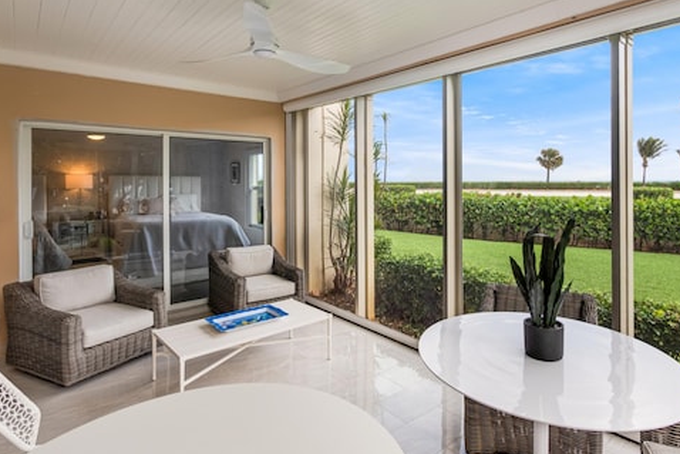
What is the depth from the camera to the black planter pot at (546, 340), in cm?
161.7
